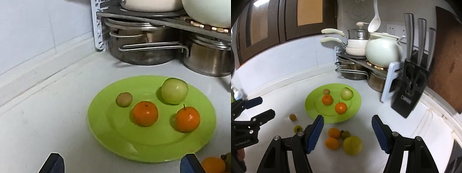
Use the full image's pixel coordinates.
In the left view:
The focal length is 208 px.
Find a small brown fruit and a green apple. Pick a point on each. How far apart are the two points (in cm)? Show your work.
Small brown fruit: at (124, 99), depth ≈ 37.2 cm
Green apple: at (174, 91), depth ≈ 35.9 cm
Offset in the image plane ≈ 8.9 cm
Depth offset = 37.2 − 35.9 = 1.3 cm
Straight-line distance = √(offset in the image plane² + depth offset²) = √(8.9² + 1.3²) = 9.0 cm
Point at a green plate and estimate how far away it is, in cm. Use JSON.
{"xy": [99, 125], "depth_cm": 33.1}
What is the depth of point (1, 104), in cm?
41.2
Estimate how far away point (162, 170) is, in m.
0.276
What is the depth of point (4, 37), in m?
0.377
